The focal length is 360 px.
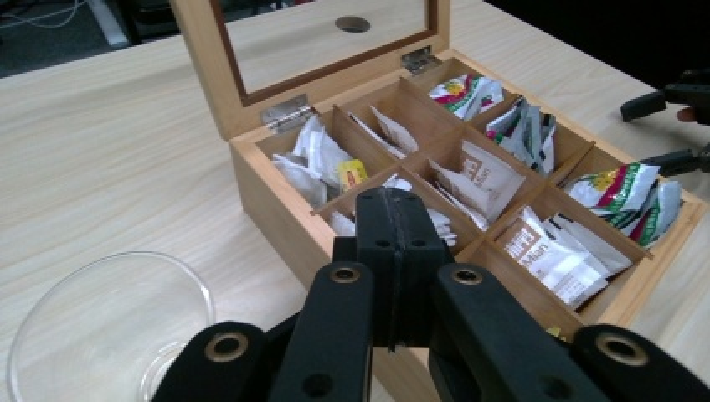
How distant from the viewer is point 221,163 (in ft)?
1.06

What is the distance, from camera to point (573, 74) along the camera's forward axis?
0.48m

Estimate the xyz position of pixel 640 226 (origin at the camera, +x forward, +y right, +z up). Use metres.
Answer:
(0.240, 0.190, -0.017)

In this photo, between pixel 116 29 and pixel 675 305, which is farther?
pixel 116 29

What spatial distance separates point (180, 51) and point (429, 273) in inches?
17.91

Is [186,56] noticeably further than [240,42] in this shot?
Yes

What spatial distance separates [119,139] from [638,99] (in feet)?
1.78

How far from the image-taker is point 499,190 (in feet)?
0.86

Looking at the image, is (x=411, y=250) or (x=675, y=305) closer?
(x=411, y=250)

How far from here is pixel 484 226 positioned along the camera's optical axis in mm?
247

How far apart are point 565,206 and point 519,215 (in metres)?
0.03

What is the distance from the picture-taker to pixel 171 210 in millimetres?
288

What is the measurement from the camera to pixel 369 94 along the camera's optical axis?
0.28 metres

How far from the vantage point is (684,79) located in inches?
15.35

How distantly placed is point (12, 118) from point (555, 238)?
47.1 cm

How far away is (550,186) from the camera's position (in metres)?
0.24

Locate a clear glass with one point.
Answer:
(104,322)

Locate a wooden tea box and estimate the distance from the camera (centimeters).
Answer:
(267, 208), 24.0 centimeters

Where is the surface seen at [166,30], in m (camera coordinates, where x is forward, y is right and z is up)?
(1.074, -0.561, 0.507)
